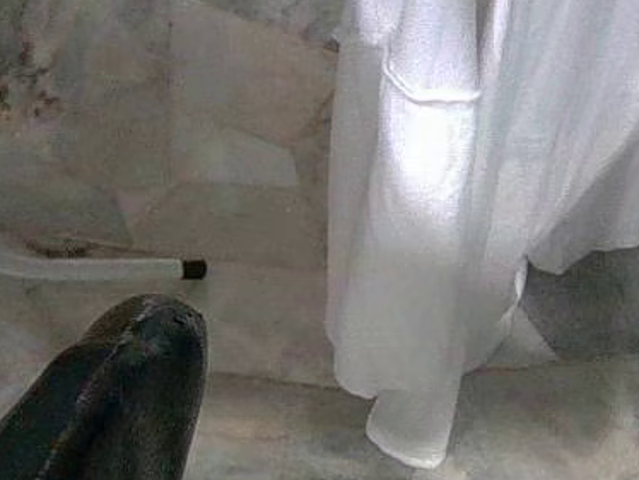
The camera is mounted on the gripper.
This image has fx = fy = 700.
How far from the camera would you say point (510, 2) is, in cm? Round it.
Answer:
Point (510, 2) sits about 31 centimetres away.
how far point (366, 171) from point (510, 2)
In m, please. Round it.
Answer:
About 0.11 metres.
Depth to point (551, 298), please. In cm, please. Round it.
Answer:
83 centimetres from the camera.
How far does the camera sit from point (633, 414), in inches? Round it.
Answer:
Somewhere near 29 inches.
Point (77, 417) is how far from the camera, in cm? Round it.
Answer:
Somewhere near 7 centimetres.
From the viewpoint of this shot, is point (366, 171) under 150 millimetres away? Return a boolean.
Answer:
false
